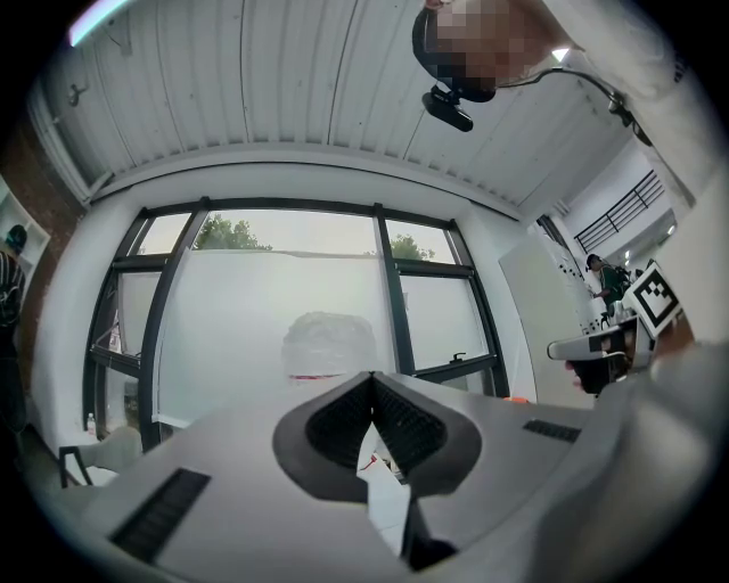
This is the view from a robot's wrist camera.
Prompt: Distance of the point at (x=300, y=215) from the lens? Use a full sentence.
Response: In camera coordinates, the point at (x=300, y=215) has a depth of 1.40 m.

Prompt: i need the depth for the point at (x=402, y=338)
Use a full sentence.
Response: From the lens, the point at (x=402, y=338) is about 1.04 m away.

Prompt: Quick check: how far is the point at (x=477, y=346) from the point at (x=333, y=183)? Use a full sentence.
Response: The segment joining the point at (x=477, y=346) and the point at (x=333, y=183) has a length of 1.84 m.

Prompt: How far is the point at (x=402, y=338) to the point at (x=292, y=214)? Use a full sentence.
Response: In the real scene, the point at (x=402, y=338) and the point at (x=292, y=214) are separated by 1.36 m, point to point.

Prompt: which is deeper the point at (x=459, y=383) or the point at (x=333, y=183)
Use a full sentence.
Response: From the camera's viewpoint, the farther of the point at (x=459, y=383) and the point at (x=333, y=183) is the point at (x=333, y=183).

